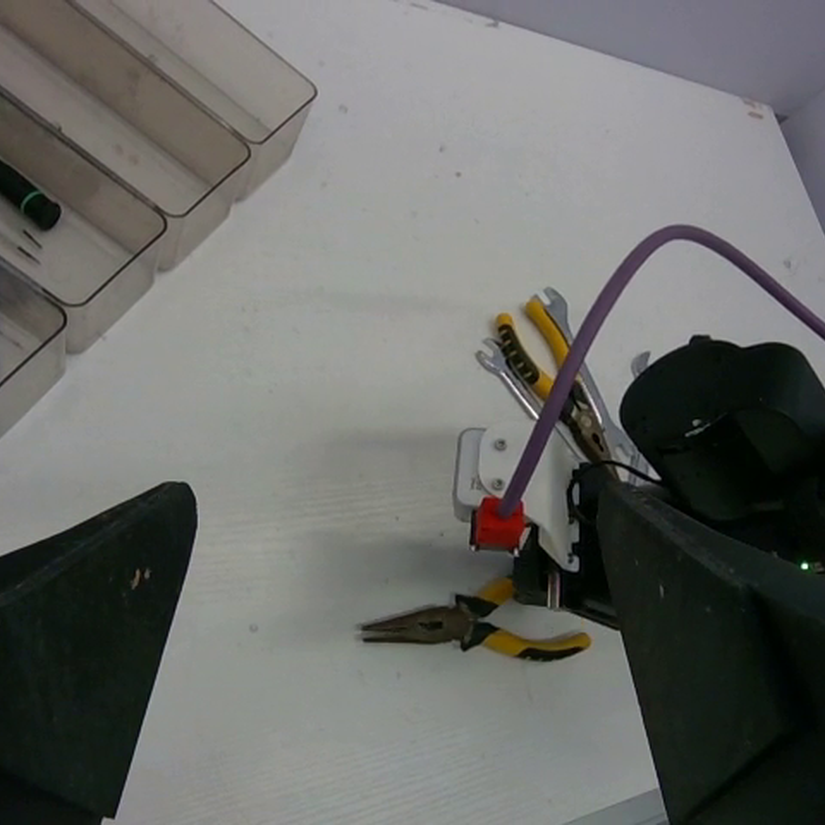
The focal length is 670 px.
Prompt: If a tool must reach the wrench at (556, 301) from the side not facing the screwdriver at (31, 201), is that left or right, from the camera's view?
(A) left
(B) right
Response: (B) right

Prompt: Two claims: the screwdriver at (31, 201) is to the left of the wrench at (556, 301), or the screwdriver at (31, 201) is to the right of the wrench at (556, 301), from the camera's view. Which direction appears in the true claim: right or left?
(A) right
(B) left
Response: (B) left

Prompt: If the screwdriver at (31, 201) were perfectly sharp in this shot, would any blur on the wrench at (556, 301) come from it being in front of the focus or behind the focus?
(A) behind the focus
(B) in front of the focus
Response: (A) behind the focus

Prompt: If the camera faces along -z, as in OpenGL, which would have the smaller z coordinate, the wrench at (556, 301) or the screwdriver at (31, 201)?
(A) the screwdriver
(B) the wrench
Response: (B) the wrench

